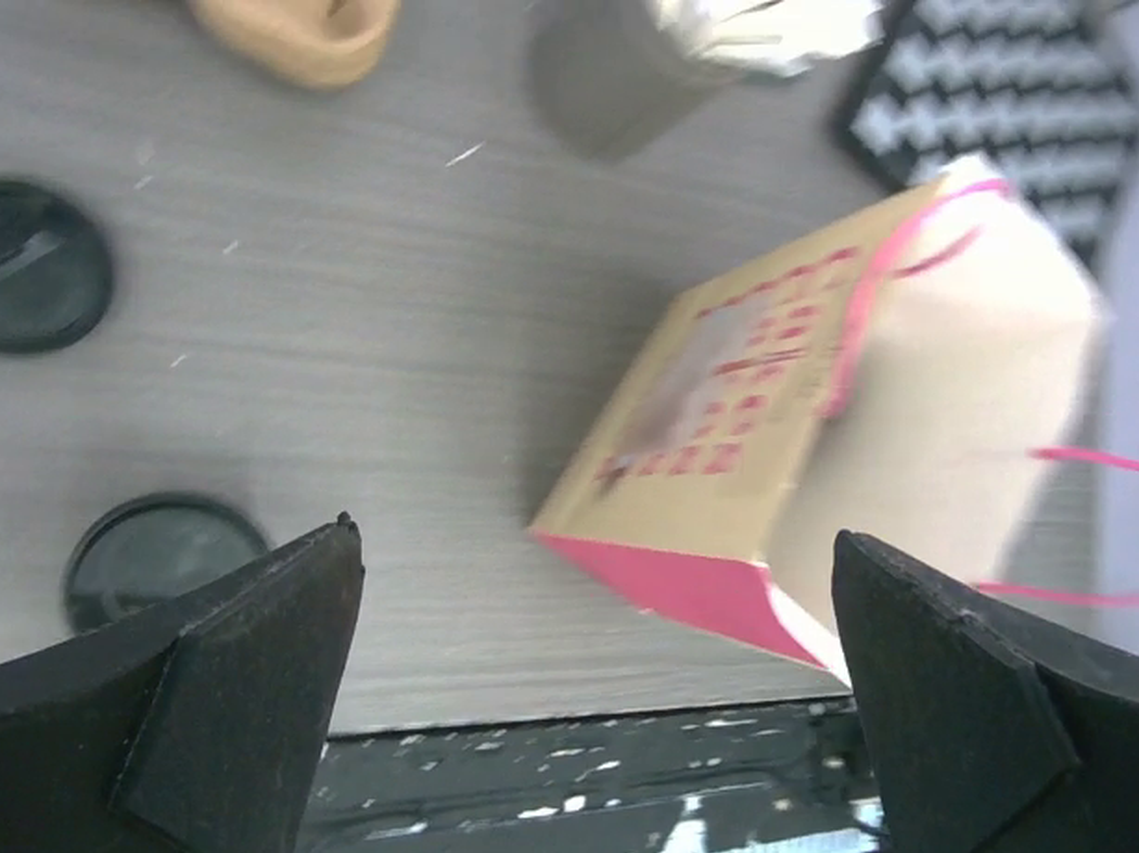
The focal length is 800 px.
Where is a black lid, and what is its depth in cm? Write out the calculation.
Position in the image: (4, 258)
Edges: (5, 180), (5, 353)
Size in the image = 353 - 180 = 173 px
Physical size ≈ 9.0 cm
Depth = focal length × physical size / size in the image = 800 × 9.0 / 173 = 41.6 cm
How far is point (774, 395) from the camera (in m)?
0.358
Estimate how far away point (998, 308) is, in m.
0.413
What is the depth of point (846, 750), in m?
0.653
